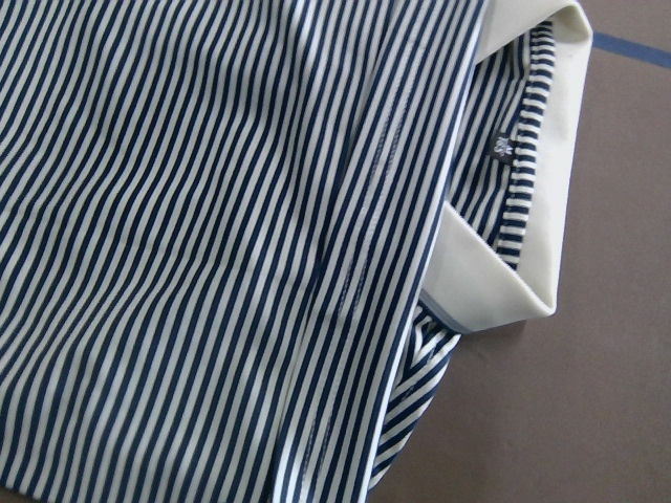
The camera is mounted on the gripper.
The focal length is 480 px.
- How far is the spot at pixel (x=233, y=83) from me, looking through this camera?
a. 5 cm b. 11 cm c. 24 cm d. 2 cm
- c
- Which of the spot at pixel (x=201, y=449) and the spot at pixel (x=225, y=143) is at the front, depth-wise?
a. the spot at pixel (x=225, y=143) b. the spot at pixel (x=201, y=449)
- b
- Quick one: depth of the spot at pixel (x=277, y=220)?
a. 40 cm b. 23 cm
- b
- I need the actual distance from the spot at pixel (x=233, y=83) to the spot at pixel (x=341, y=318), not the on-screen one.
a. 23 cm b. 13 cm
- b
- Camera distance of the spot at pixel (x=219, y=325)?
a. 43 cm b. 21 cm
- b
- Checking: how far is the spot at pixel (x=341, y=318) from my camera right now?
a. 59 cm b. 97 cm c. 22 cm d. 36 cm
- c
- depth of the spot at pixel (x=529, y=114)
a. 13 cm b. 4 cm c. 7 cm d. 24 cm
- d
